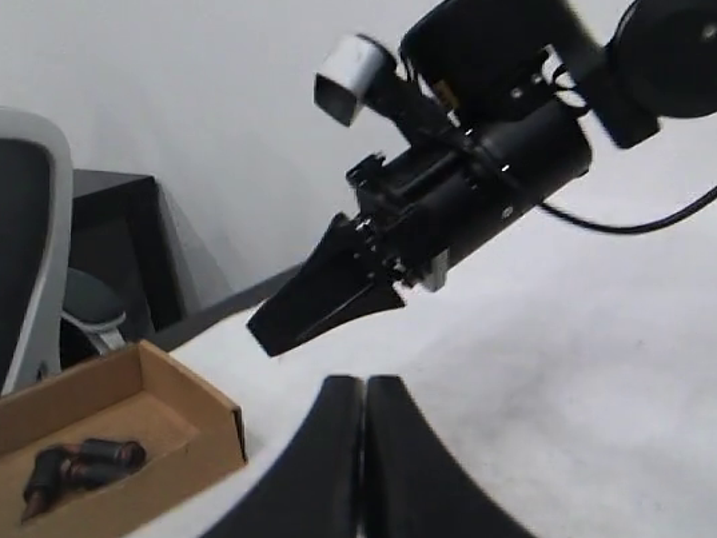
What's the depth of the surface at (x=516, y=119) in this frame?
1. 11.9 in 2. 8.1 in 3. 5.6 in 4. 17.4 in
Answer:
1
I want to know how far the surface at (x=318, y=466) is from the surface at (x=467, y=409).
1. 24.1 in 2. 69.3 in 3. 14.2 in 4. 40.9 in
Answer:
3
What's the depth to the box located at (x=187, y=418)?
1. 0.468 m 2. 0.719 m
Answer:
1
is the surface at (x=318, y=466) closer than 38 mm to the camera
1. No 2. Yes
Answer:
1
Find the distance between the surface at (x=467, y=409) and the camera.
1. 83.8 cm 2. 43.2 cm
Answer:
2
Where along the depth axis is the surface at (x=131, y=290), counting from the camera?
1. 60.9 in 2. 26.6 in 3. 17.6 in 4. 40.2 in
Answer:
1
